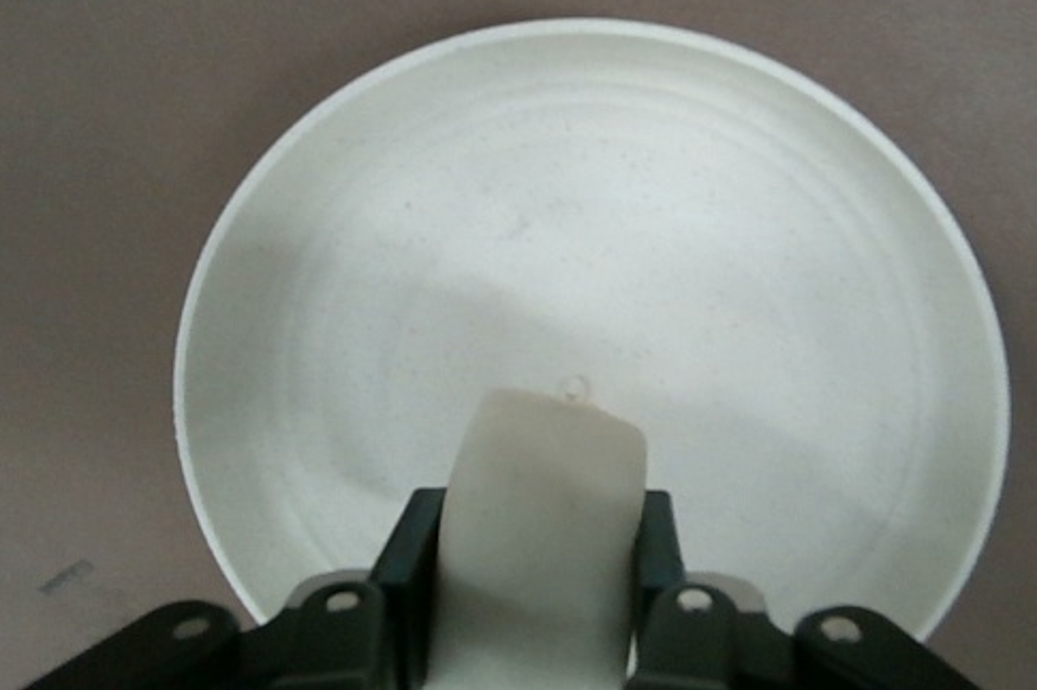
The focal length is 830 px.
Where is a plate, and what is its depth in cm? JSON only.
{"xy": [623, 216], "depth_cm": 19.7}
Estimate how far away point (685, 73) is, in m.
0.18
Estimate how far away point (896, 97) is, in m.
0.19
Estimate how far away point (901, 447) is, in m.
0.20
